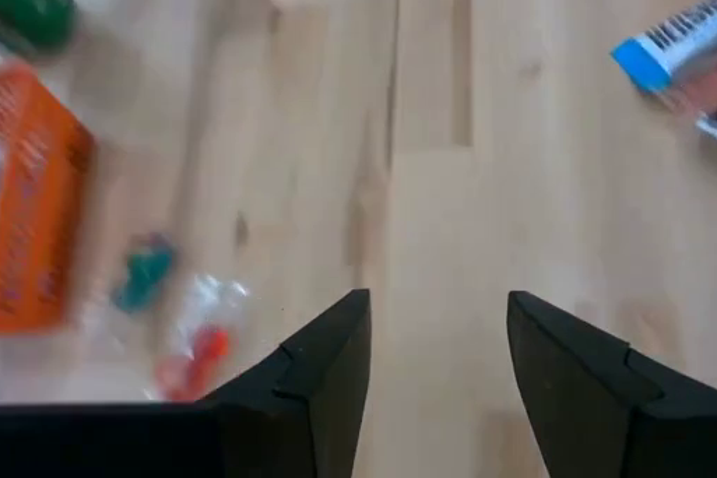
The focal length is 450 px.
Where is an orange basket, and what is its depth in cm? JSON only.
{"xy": [27, 255], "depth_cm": 23.6}
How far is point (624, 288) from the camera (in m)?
0.201
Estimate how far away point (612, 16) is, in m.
0.241
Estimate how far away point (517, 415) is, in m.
0.195
